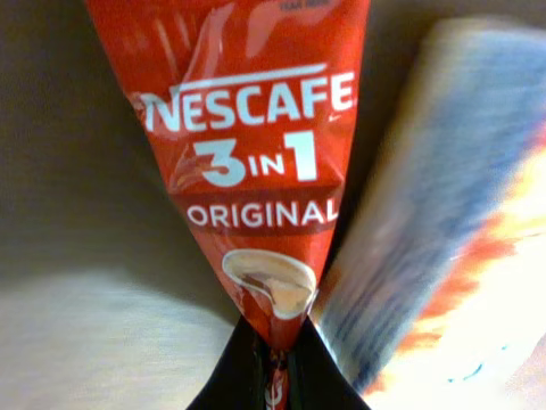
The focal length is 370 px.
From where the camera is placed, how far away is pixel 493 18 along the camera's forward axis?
0.081m

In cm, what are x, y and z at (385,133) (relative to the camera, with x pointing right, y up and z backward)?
(2.8, 1.8, -9.3)

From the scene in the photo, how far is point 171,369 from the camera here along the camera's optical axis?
10.8 centimetres

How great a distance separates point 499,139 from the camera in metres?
0.092

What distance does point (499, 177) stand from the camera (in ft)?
0.314

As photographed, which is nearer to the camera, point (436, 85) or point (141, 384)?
point (436, 85)

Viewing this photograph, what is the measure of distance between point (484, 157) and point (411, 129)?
0.069 feet

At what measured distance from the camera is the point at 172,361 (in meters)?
0.107

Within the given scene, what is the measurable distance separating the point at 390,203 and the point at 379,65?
1.38 inches

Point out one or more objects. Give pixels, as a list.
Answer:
- red Nescafe sachet (247, 171)

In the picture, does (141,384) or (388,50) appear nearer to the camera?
(388,50)

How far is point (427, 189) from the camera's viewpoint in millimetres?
96

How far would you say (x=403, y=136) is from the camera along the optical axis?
0.091 m

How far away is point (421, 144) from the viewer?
0.092 m

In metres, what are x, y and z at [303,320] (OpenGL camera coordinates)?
(0.006, -0.025, -0.079)

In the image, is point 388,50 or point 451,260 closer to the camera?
point 388,50

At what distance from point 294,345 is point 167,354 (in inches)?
1.83
